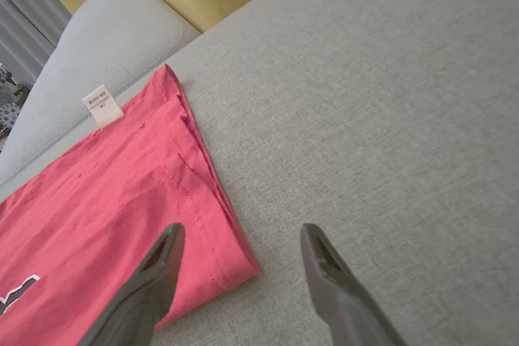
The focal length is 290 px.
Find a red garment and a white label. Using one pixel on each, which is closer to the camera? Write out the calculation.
Red garment: at (45, 257), depth ≈ 21.0 cm
White label: at (101, 104), depth ≈ 27.8 cm
Compare the depths: 21.0 < 27.8
Answer: red garment
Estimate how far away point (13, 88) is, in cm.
254.5
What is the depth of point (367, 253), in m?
0.124
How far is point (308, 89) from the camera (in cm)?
19.1
